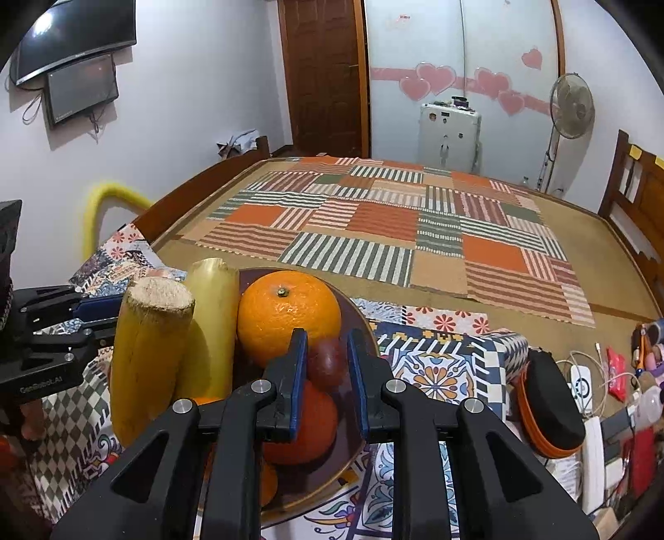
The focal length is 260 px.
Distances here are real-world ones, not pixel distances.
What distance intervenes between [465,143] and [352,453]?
1601 millimetres

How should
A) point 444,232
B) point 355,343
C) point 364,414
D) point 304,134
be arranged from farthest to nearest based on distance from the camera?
point 304,134, point 444,232, point 355,343, point 364,414

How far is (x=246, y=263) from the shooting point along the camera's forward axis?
0.58 meters

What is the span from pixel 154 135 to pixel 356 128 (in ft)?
6.03

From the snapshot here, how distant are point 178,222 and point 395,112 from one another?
5.319 ft

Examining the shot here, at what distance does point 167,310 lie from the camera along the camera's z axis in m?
0.09

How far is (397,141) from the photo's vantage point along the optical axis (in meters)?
1.68

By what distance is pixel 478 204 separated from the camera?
735mm

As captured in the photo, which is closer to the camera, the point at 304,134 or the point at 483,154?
the point at 483,154

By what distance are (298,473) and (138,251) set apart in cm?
69.6

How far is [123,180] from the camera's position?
98.2 centimetres

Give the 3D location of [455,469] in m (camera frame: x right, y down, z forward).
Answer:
(0.039, 0.058, 0.053)

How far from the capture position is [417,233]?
2.039 ft

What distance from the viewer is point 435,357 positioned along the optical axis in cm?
17.1

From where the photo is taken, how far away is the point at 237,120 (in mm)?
1745

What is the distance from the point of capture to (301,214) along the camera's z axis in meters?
0.73

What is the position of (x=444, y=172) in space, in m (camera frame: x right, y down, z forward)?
(0.519, -0.446, 0.958)

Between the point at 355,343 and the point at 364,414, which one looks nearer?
the point at 364,414

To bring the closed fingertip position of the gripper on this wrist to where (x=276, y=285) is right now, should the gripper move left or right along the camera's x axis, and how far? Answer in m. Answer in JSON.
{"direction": "left", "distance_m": 0.029}

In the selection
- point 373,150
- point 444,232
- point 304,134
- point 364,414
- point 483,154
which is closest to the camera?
point 364,414

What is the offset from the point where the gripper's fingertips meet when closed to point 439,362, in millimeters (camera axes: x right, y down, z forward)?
(83, 26, 38)

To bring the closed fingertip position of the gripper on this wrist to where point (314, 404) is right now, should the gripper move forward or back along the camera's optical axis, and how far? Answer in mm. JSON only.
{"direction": "back", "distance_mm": 22}

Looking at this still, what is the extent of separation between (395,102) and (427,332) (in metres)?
1.88

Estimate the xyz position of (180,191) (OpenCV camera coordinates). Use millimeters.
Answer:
(-508, -300, 773)

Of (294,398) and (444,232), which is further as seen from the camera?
(444,232)

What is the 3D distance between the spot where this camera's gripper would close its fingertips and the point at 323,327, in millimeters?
15

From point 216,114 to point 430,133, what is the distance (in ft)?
4.90
